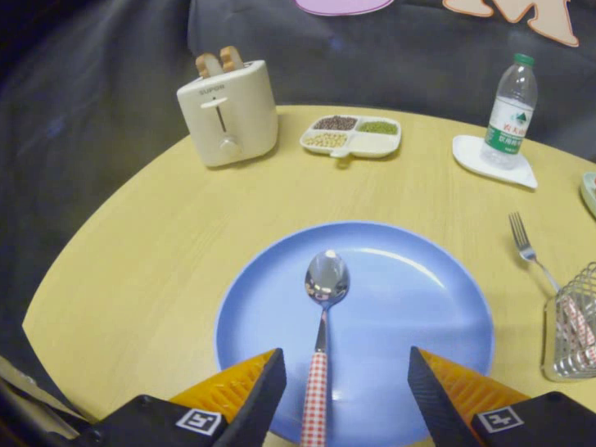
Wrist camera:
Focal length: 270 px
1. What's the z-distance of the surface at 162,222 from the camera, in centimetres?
35.8 cm
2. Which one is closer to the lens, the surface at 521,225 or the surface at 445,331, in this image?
The surface at 445,331
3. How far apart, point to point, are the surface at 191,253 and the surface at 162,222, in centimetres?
10.3 cm
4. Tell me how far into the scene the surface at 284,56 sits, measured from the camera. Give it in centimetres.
59.3 cm
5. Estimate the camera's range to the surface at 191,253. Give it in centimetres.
29.9 cm
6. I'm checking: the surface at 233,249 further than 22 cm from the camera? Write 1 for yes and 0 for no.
1
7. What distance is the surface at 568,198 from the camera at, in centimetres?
26.2 cm
